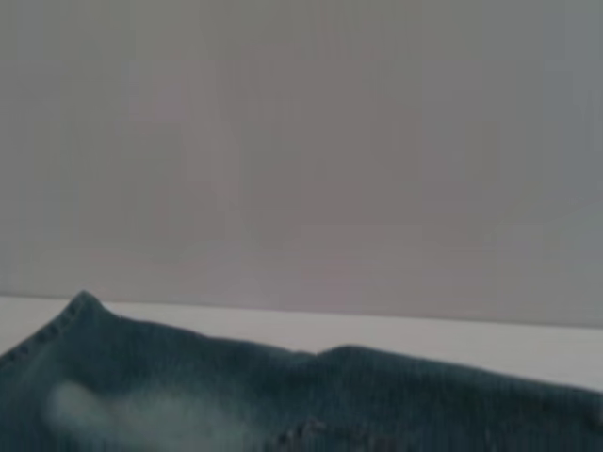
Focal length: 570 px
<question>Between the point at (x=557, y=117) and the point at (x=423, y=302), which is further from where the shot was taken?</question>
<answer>The point at (x=423, y=302)</answer>
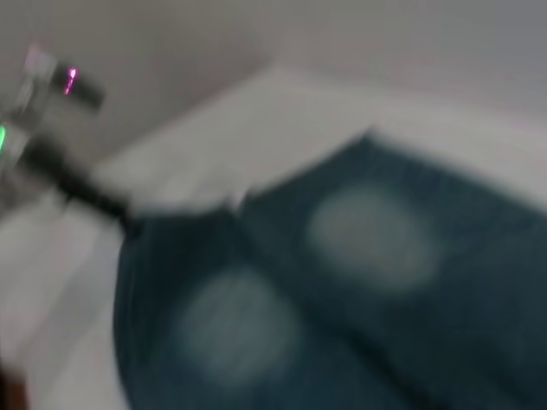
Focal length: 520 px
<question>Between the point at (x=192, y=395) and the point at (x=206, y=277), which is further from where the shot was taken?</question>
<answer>The point at (x=206, y=277)</answer>
